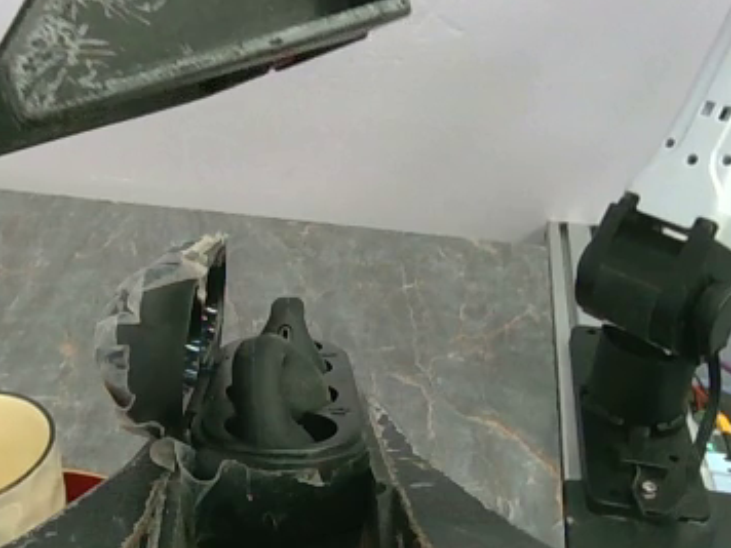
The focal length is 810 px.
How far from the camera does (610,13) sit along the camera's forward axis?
73.9cm

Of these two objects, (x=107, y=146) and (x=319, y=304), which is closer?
(x=319, y=304)

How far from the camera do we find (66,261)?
725 millimetres

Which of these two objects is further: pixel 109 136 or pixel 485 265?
pixel 109 136

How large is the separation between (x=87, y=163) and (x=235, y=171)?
169mm

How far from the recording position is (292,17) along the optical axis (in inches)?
6.62

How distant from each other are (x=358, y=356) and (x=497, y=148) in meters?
0.295

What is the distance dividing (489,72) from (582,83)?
84 millimetres

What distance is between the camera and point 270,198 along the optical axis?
2.815 ft

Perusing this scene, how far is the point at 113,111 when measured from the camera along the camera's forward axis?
0.509 feet

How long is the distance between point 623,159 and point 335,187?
0.921ft

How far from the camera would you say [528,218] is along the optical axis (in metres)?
0.834

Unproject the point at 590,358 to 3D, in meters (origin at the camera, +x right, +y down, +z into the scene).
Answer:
(0.166, 0.063, 0.611)

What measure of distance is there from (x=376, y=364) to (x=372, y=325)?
0.054 m

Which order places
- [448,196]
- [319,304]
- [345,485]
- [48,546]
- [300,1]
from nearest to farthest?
[48,546], [345,485], [300,1], [319,304], [448,196]

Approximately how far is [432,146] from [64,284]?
0.376m

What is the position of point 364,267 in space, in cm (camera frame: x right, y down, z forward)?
(-0.2, -0.5, 73.9)

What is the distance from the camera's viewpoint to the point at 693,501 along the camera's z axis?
0.488 m

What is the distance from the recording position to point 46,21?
0.145 m

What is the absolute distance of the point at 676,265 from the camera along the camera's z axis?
46.9 centimetres

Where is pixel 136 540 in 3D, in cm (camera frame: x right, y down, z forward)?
(-2.3, 2.7, 7.9)

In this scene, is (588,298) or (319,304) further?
(319,304)

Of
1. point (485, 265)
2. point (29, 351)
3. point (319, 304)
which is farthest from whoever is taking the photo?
point (485, 265)
